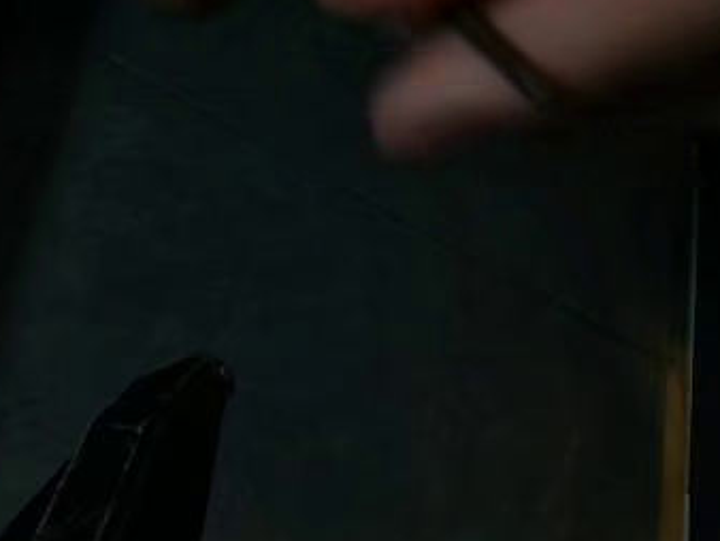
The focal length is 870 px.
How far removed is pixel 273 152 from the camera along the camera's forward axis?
1.969 ft

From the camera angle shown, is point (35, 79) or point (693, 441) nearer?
point (35, 79)

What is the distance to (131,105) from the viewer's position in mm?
532

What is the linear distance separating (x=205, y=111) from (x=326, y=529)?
283mm

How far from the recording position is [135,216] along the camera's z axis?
0.516 m

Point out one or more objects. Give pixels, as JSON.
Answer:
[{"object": "thin band", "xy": [501, 62]}]

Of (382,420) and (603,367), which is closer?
(382,420)

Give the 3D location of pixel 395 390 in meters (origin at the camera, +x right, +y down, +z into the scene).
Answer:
(0.026, 0.088, 0.635)

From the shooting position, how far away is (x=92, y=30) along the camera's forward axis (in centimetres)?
52.5

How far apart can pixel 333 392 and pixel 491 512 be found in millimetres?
189

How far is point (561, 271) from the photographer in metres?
0.810

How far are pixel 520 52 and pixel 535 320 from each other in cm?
69.2

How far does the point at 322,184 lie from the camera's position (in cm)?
62.5

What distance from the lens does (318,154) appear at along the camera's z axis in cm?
62.7

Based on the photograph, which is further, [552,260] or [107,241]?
[552,260]

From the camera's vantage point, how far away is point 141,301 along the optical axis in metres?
0.507

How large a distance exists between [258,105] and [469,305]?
242mm

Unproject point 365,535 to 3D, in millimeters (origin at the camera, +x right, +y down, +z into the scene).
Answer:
(4, 181, 590)
